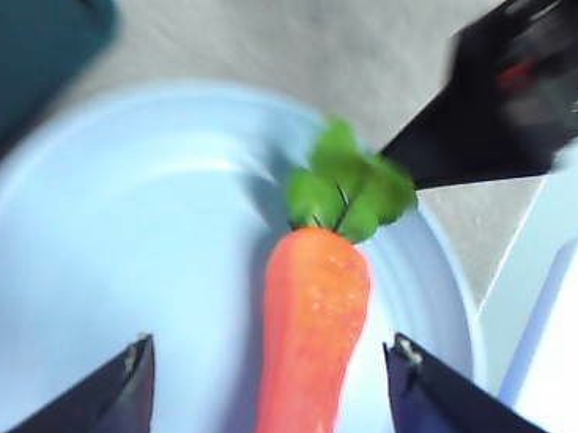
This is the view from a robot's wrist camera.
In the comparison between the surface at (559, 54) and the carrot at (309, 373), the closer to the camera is the surface at (559, 54).
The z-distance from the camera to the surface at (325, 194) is 30.6 cm.
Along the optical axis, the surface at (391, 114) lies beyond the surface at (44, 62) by 7.3 cm.
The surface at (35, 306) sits 29.0 cm from the camera.
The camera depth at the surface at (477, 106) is 26.4 cm.
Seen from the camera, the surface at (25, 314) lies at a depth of 28.7 cm.
